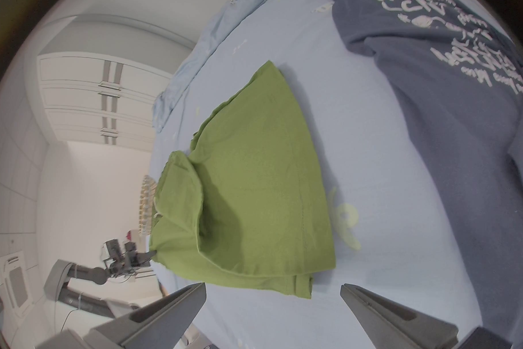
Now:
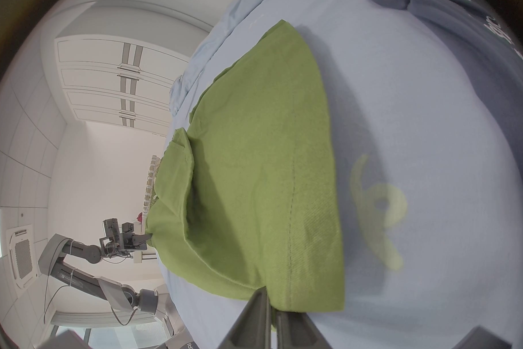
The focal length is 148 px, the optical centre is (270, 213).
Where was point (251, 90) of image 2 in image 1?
[252, 132]
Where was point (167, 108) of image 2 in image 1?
[149, 124]
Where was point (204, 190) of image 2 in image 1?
[217, 210]
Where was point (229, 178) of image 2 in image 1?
[242, 201]
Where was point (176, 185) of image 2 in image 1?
[186, 206]
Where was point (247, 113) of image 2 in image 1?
[251, 151]
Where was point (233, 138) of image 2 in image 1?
[241, 171]
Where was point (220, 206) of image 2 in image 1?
[236, 222]
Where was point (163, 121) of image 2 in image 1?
[146, 137]
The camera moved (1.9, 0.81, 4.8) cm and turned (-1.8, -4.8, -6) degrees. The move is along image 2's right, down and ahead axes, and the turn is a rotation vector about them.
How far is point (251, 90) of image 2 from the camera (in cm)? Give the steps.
Same point in image 1: (252, 132)
Lens distortion: too large to triangulate
Depth by eye ≈ 10.6 cm
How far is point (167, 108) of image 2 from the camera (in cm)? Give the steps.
Same point in image 1: (149, 124)
Lens distortion: too large to triangulate
Depth by eye ≈ 126.8 cm
